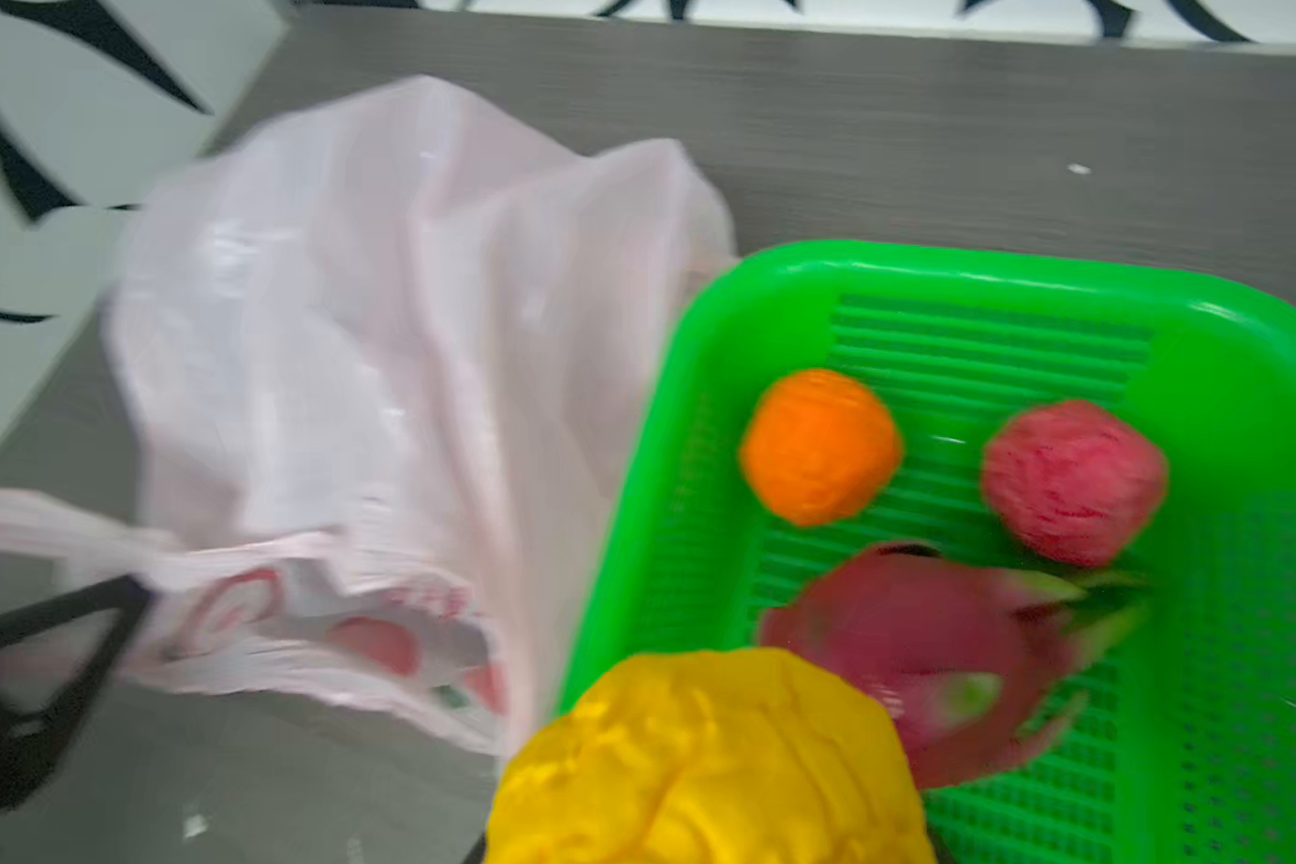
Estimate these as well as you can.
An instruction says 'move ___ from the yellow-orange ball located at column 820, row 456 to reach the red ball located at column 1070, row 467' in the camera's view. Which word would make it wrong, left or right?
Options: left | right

left

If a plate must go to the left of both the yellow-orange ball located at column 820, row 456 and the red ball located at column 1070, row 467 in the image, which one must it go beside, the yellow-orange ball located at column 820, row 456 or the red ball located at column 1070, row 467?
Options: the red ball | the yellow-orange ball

the yellow-orange ball

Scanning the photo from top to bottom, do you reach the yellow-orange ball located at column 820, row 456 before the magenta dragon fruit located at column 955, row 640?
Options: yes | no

yes

